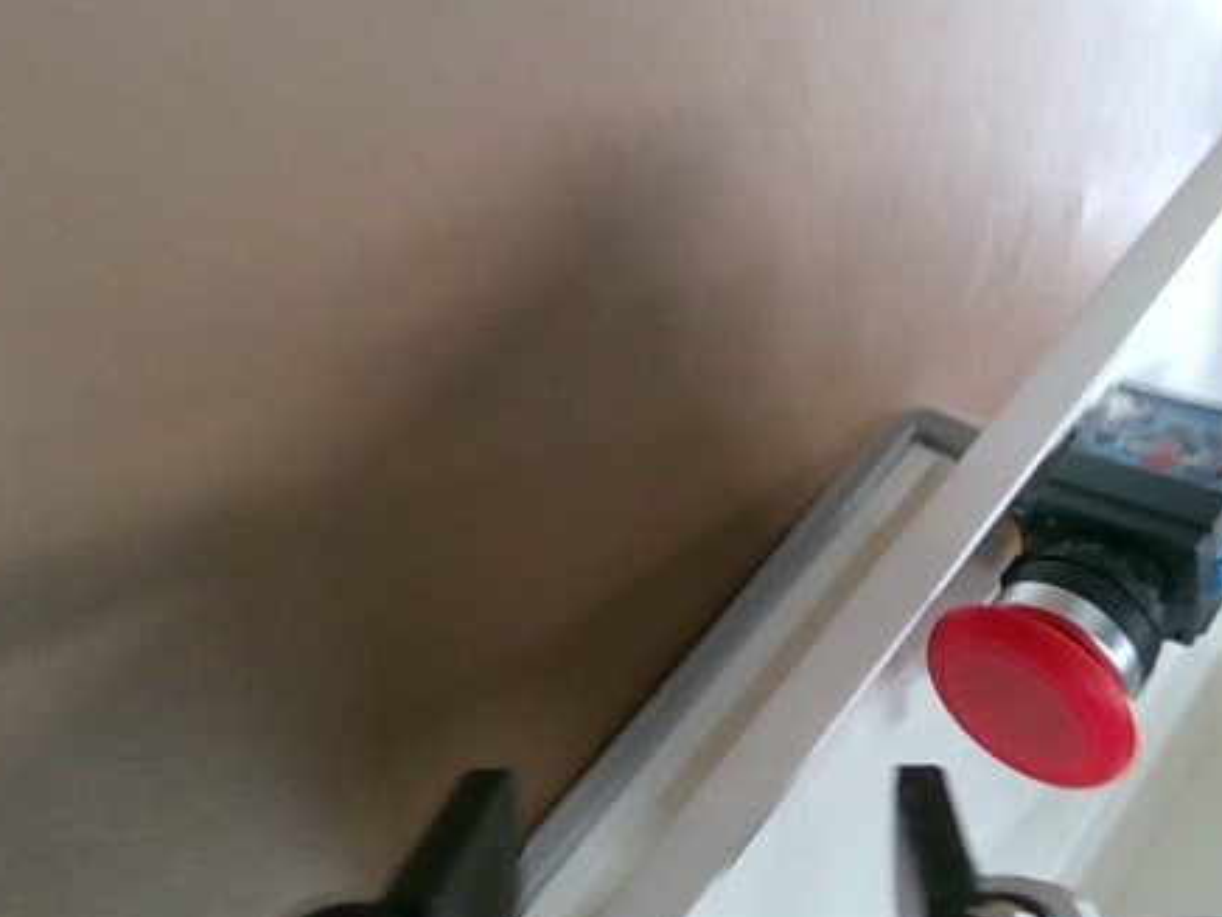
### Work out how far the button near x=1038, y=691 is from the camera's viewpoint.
Estimated at 19.7cm.

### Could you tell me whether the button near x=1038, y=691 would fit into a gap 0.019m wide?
no

